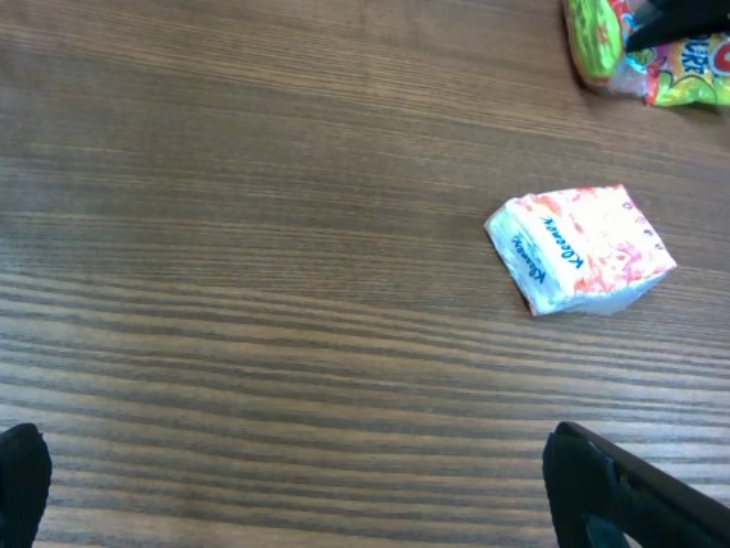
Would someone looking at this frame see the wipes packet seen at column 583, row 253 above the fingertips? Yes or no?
Yes.

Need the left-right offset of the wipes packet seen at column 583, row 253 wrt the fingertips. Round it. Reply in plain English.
Roughly 13 cm to the right.

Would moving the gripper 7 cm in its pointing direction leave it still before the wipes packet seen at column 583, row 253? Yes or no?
yes

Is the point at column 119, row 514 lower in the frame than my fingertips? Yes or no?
Yes.

